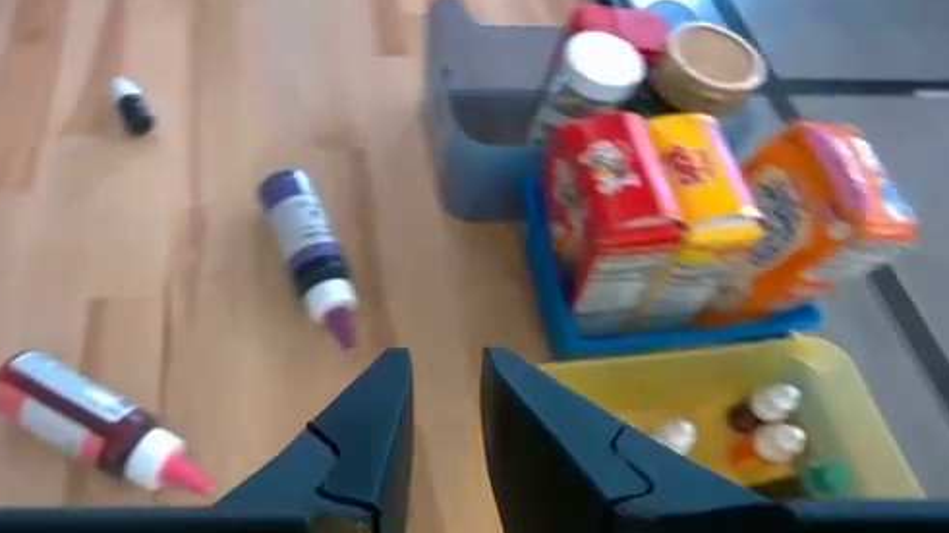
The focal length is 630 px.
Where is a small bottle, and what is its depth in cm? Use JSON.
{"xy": [107, 433], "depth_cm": 29.6}
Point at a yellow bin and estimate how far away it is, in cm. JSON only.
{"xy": [658, 387], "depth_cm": 34.7}
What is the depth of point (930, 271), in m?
1.614
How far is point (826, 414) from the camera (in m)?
0.330
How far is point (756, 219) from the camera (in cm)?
28.5
